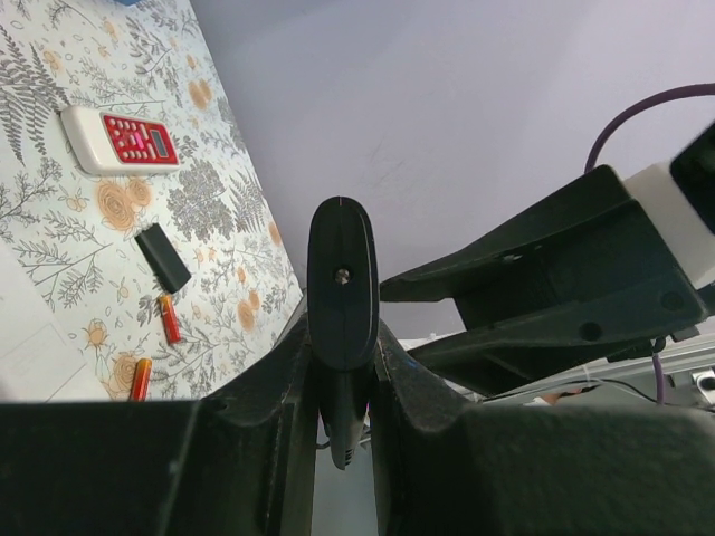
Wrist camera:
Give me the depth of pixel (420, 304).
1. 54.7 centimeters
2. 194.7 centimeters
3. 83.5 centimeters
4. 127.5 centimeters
3

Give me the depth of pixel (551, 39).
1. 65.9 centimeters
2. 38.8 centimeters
1

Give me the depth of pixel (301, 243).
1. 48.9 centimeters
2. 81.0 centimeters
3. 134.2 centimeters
2

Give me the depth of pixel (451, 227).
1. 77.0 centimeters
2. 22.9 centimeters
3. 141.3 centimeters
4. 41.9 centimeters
1

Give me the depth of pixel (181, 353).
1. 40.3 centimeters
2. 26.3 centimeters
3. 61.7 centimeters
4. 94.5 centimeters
1

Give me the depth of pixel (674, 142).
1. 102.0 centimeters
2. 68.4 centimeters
2

